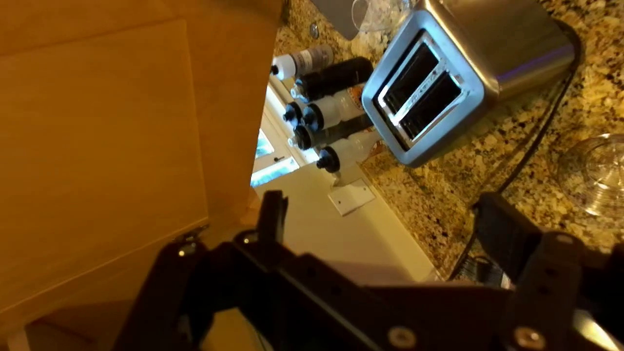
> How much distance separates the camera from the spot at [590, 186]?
Maybe 586 mm.
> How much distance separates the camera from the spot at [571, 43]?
Maybe 519 mm.
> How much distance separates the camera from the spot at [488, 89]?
Maybe 463 mm.
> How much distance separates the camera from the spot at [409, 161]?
Maybe 634 mm.
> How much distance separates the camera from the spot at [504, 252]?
Maybe 136 mm.
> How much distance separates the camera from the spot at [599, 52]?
Maybe 507 mm.
